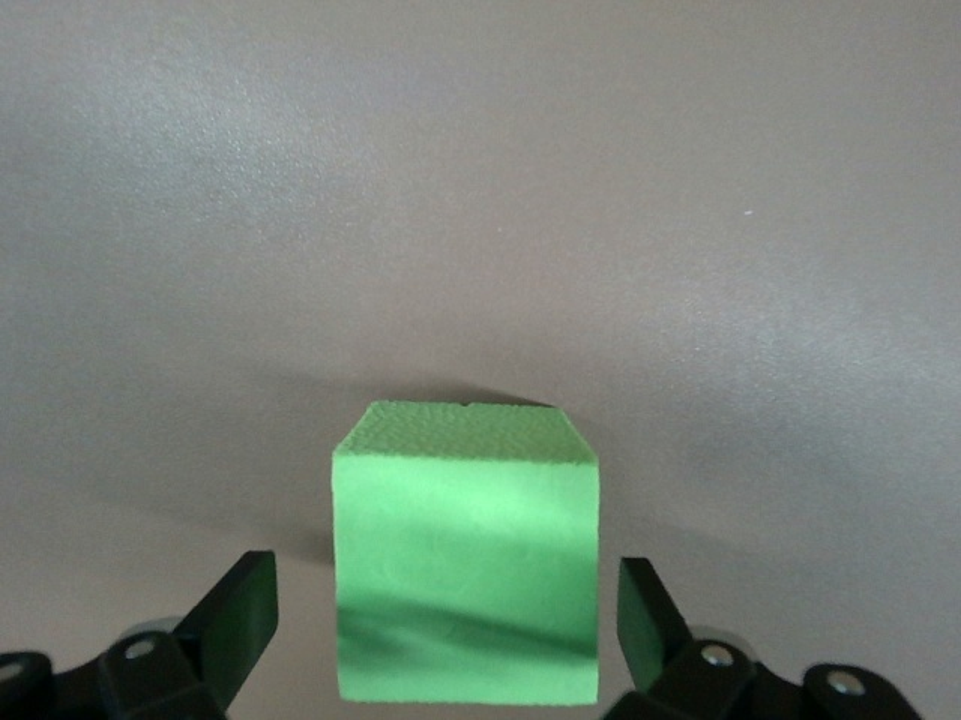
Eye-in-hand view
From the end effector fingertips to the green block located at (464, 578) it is 3.6 centimetres.
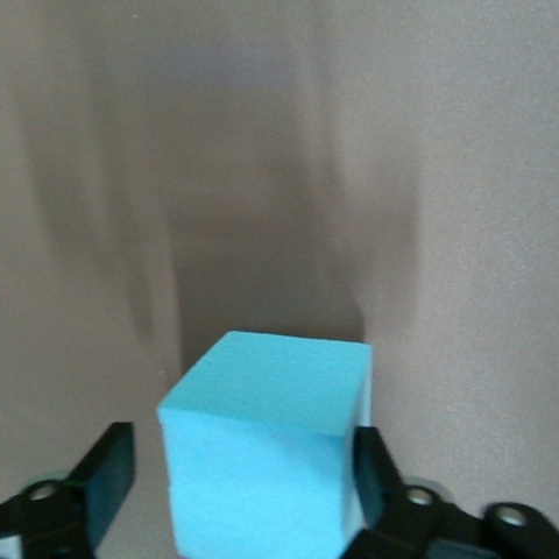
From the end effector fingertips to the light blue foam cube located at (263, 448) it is 3.6 centimetres.
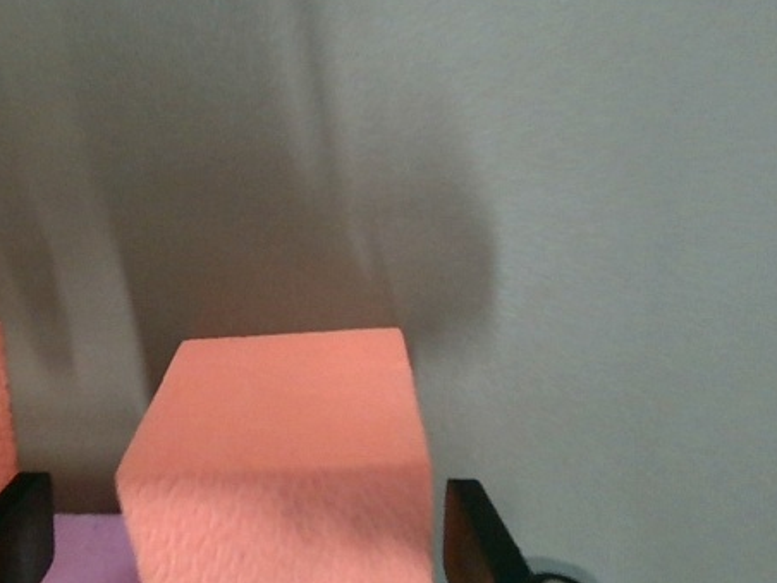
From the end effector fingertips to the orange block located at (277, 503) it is 4.9 centimetres.
